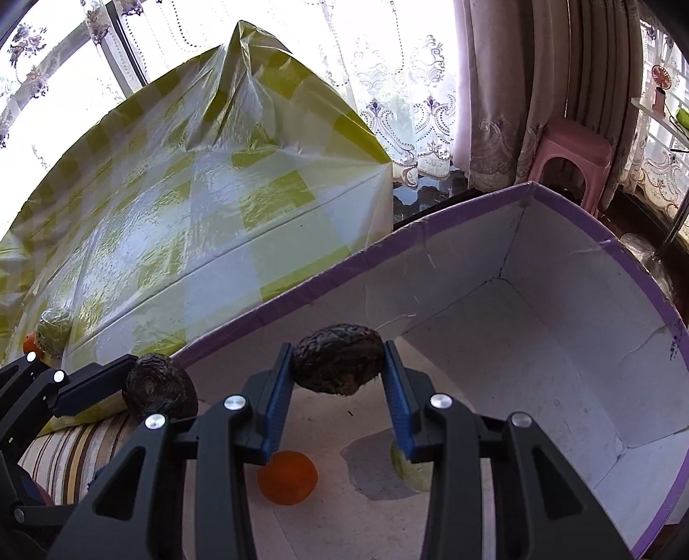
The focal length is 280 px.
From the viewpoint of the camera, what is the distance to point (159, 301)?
0.559 ft

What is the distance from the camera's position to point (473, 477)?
46 mm

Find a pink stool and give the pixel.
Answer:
(573, 146)

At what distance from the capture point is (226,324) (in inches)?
5.33

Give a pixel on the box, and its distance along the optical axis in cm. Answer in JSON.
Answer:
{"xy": [564, 266], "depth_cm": 16.7}

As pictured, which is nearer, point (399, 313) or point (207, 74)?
point (399, 313)

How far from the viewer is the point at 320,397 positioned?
21.6cm

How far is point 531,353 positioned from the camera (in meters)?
0.20

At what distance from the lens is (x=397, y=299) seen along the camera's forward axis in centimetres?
19.2

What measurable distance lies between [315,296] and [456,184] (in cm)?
112.7

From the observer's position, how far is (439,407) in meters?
0.07

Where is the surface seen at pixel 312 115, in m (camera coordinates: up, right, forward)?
(0.142, -0.027, 0.207)

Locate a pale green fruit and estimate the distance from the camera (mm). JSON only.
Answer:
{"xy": [409, 471], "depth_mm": 142}

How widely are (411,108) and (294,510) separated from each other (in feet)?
3.42

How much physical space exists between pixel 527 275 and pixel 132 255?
0.38 meters

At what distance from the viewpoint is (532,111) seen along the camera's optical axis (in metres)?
0.60

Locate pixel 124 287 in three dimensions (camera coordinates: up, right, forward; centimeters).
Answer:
(-0.6, -20.2, 19.3)

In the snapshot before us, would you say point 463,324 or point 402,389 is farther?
point 463,324

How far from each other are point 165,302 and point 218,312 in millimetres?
55

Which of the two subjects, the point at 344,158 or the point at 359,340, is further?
the point at 344,158
